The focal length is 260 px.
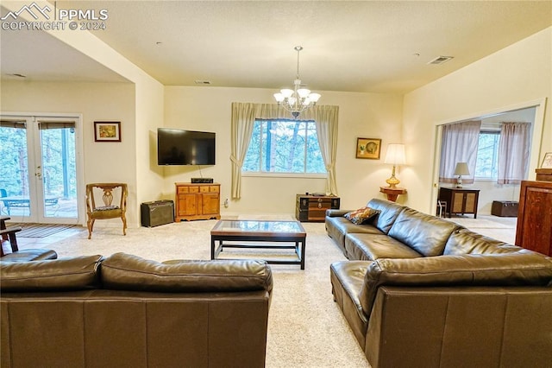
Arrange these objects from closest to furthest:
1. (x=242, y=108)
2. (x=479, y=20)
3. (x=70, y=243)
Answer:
(x=479, y=20) → (x=70, y=243) → (x=242, y=108)

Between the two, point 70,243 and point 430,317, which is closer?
point 430,317

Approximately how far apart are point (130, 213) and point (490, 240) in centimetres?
510

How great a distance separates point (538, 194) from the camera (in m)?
2.52

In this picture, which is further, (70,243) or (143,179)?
(143,179)

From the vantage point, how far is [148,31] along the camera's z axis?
321cm

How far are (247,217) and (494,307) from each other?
15.4 feet

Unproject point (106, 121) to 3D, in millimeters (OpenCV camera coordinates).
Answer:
(-2960, -1092, 4574)

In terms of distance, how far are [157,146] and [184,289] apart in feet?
15.0

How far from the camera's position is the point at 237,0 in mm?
2570

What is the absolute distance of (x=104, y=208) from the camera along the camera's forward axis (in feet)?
13.9

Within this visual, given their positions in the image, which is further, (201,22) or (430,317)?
(201,22)

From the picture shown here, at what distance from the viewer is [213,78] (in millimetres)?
5039

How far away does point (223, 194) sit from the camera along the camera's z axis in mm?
5926

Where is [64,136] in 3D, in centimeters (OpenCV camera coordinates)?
(-383, -85, 473)

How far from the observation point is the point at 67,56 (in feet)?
10.9

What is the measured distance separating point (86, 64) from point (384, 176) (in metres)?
5.91

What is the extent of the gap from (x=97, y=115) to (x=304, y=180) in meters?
4.20

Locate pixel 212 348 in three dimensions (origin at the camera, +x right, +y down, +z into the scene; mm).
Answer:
(-301, 780, 1244)

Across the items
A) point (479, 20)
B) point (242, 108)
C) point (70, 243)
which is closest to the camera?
point (479, 20)

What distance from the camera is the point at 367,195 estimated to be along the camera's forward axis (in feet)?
20.2

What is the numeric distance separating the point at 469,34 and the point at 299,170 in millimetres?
3728

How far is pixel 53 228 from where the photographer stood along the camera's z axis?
4582 millimetres
